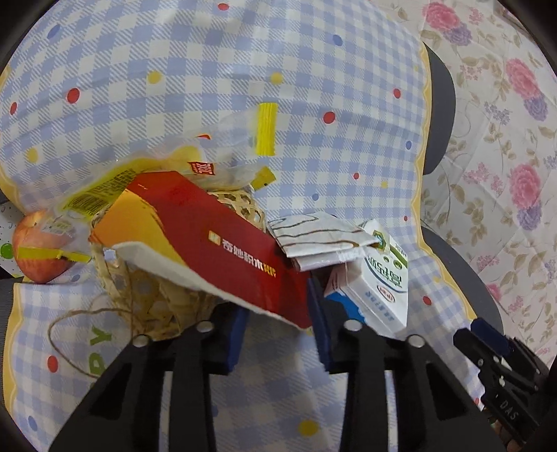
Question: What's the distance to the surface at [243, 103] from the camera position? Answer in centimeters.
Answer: 16

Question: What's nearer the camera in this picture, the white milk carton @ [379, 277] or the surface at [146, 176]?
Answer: surface at [146, 176]

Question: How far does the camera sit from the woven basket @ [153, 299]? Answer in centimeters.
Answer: 14

